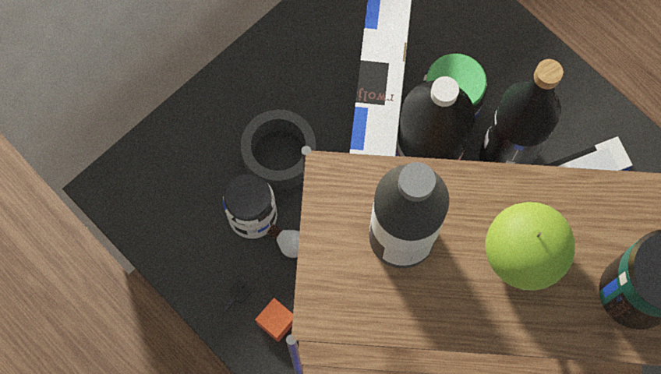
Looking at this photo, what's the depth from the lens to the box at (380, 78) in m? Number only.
1.264
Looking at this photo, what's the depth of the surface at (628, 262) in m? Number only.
0.895
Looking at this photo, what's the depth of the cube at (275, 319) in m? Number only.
1.338
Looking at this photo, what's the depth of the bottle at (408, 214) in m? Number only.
0.858
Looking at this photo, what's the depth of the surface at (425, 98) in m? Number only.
1.170
